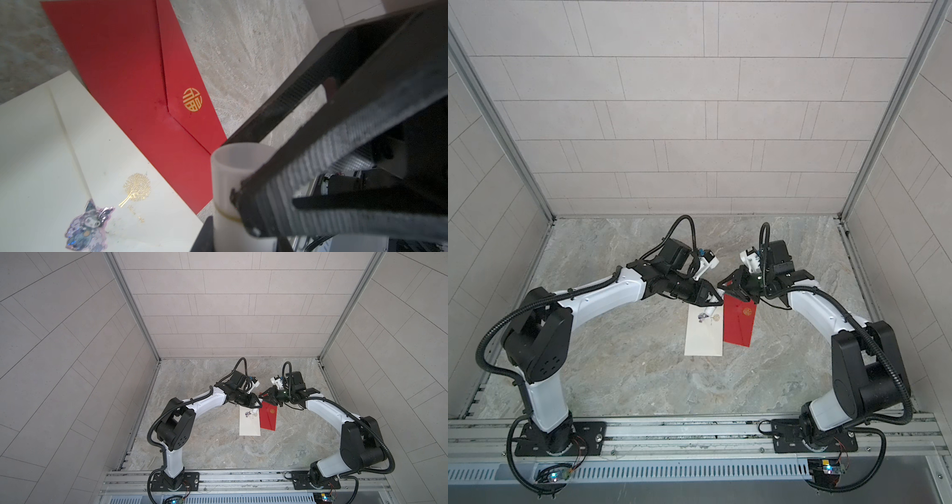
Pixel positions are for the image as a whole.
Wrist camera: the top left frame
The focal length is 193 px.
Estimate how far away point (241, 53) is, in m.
0.294
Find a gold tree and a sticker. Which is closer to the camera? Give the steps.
Gold tree: at (136, 189), depth ≈ 17.7 cm
Sticker: at (89, 227), depth ≈ 15.4 cm
Comparison: 15.4 < 17.7
Answer: sticker
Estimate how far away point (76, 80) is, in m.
0.159
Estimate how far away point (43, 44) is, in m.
0.148
